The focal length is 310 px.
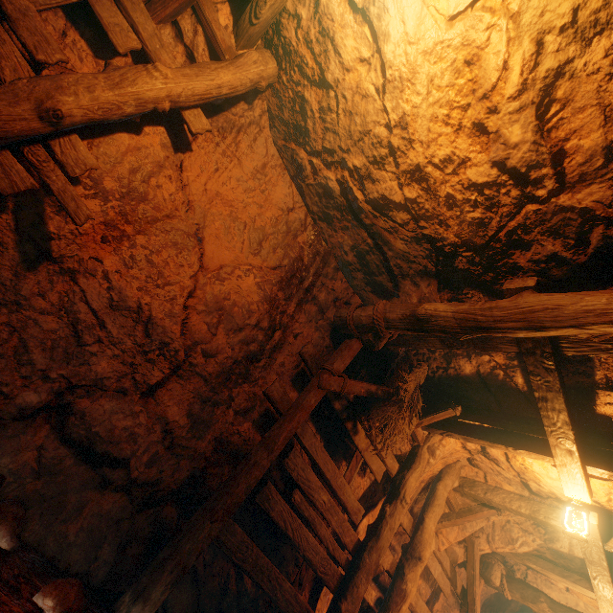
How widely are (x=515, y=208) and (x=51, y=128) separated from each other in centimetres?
403

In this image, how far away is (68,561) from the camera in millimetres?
2504

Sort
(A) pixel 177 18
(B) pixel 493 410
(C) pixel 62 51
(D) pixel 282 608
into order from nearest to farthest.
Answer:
(C) pixel 62 51 < (A) pixel 177 18 < (D) pixel 282 608 < (B) pixel 493 410

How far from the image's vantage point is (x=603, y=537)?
443cm

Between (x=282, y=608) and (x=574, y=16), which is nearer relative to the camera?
(x=574, y=16)

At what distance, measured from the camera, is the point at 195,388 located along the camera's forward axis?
11.6ft

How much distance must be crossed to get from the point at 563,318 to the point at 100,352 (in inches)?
170

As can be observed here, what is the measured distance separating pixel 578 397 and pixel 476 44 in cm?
399

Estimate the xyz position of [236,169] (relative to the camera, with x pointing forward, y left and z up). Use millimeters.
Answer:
(4199, 965, 1883)

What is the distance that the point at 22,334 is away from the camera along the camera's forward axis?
8.97ft

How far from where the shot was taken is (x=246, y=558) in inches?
132

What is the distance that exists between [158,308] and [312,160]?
282 cm

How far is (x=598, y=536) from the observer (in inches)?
169

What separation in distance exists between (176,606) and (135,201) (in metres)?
4.45

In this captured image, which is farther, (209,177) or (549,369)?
(209,177)

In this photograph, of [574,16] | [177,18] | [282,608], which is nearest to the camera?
[574,16]

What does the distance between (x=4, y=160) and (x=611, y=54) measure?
4480 mm

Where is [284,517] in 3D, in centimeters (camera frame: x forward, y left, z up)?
(372, 26, -256)

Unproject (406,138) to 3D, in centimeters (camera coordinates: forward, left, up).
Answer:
(323, -105, 177)

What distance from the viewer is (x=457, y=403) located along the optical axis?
4918 millimetres

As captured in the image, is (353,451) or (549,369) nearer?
(549,369)

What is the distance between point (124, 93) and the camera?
2613 mm

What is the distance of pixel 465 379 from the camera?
480cm
